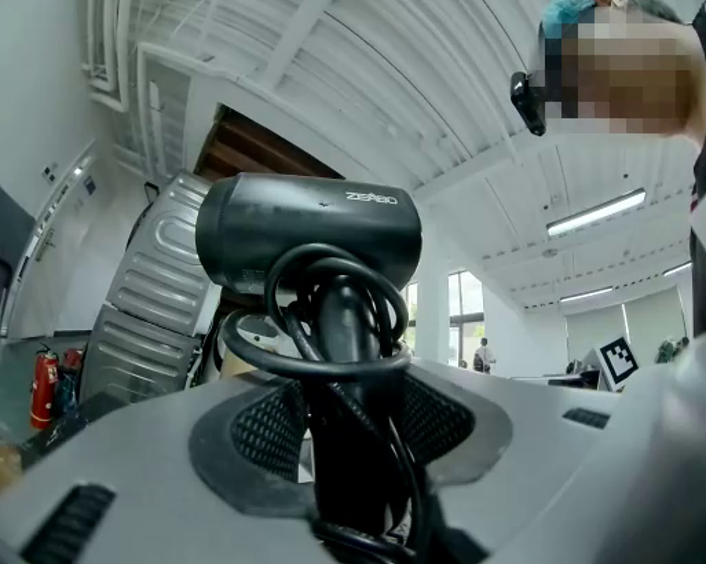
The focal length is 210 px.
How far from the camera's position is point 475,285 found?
6221mm

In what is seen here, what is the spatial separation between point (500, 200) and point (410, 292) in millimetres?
3510

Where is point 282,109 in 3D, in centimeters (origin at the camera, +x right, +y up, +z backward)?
(-47.5, 117.7, -109.6)

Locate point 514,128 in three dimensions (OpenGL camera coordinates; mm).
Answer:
(1326, 1202, -1176)

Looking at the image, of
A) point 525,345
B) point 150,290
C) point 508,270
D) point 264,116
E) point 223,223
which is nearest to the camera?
point 223,223

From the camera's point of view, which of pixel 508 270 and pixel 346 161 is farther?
pixel 508 270

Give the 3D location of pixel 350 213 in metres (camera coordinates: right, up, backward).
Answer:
(-0.001, 0.039, -0.114)

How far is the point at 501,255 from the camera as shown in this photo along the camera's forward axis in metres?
2.918

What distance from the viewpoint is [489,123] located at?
1184 millimetres

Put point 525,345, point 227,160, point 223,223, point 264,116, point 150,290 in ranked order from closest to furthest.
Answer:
point 223,223 < point 150,290 < point 264,116 < point 227,160 < point 525,345

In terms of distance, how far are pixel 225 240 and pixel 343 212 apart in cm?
6.9

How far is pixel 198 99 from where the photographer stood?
952mm

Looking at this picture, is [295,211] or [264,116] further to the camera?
[264,116]

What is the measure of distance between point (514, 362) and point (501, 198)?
525.3 centimetres

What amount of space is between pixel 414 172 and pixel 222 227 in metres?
2.092

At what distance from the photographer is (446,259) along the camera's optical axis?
208.1cm

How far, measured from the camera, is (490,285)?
346.9 cm

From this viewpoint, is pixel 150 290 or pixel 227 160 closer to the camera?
pixel 150 290

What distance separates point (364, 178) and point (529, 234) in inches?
95.60

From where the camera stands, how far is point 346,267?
0.108 metres

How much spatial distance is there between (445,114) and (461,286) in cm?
607.4

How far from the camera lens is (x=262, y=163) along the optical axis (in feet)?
5.242

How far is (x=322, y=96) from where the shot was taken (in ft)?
3.913
